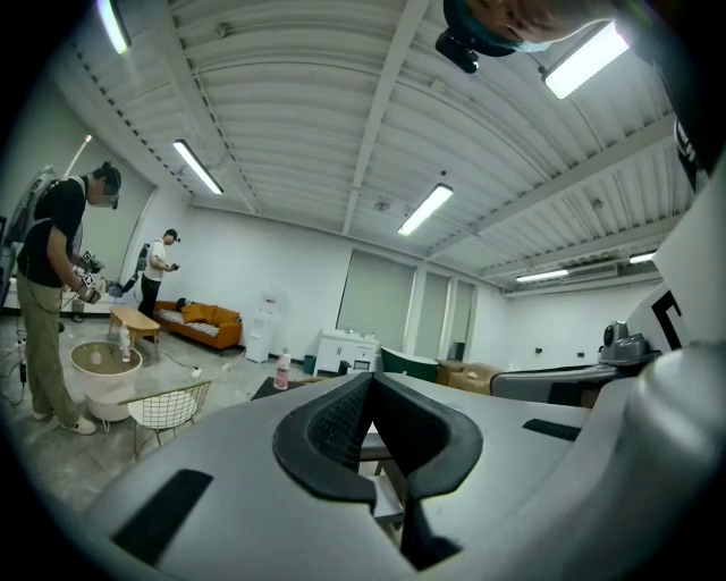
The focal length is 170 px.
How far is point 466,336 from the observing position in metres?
3.87

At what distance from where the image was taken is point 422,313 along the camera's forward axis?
3.60 meters

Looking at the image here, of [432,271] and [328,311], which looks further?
[432,271]

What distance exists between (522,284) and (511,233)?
254.3 centimetres

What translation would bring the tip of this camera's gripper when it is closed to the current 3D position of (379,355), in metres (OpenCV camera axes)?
(0.272, 1.209, 3.037)

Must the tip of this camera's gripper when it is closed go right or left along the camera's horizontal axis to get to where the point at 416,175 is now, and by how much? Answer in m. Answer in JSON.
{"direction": "right", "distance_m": 0.581}

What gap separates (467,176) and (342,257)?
247.6cm

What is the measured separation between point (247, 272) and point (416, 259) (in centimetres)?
348.4

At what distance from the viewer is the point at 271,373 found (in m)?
2.19

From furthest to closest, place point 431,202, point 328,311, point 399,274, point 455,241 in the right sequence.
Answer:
point 399,274
point 328,311
point 455,241
point 431,202

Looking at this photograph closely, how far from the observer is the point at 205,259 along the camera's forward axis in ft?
8.76

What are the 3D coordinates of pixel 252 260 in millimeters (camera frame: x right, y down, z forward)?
(-2142, -561, 2912)

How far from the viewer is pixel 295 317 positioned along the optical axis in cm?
298.7

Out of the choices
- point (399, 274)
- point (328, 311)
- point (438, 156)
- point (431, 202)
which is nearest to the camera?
point (438, 156)

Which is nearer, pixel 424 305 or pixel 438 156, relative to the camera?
pixel 438 156

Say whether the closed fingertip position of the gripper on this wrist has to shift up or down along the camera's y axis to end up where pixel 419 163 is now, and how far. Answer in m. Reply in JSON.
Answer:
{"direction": "up", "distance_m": 1.377}

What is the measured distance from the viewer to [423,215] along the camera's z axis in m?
1.91

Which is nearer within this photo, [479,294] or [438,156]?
[438,156]

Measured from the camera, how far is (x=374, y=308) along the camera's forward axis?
339.6 cm

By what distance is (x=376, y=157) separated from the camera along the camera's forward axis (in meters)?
1.55

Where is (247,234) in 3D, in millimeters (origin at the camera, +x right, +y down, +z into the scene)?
(-2313, -1100, 2932)

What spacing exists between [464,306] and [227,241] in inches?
216.78

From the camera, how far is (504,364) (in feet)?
12.75

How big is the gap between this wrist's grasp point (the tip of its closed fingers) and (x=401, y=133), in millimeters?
1875

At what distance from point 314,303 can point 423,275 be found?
2.37 metres

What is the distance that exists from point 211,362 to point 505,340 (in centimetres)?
657.7

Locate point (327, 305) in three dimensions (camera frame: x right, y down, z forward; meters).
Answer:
(-0.699, 0.300, 3.147)
